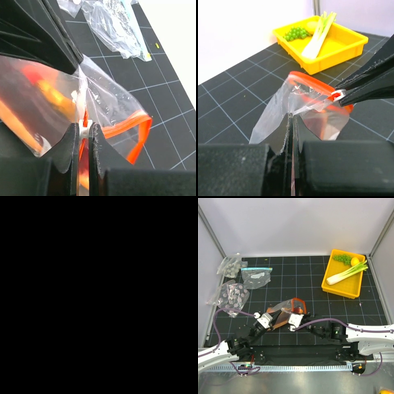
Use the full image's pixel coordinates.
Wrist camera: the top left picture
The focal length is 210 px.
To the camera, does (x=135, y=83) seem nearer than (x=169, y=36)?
Yes

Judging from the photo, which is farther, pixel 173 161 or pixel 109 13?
pixel 109 13

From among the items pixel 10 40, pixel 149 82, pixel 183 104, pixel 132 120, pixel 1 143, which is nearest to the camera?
pixel 10 40

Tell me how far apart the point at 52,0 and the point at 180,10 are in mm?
663

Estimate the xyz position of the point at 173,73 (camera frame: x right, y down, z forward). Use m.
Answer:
(0.251, -0.080, 0.697)

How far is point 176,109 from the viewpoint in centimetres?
61.8

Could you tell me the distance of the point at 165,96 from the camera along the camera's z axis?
2.003ft

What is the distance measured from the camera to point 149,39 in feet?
2.280

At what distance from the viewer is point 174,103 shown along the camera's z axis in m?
0.626

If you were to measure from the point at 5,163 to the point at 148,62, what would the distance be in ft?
2.077

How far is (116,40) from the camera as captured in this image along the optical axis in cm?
55.2

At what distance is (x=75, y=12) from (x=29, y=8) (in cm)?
43.0

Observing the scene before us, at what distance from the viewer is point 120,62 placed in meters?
0.554

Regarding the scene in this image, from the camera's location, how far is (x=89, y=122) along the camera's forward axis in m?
0.144

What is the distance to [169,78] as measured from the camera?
2.191ft

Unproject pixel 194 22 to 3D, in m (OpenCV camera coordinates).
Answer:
(0.297, -0.232, 0.658)
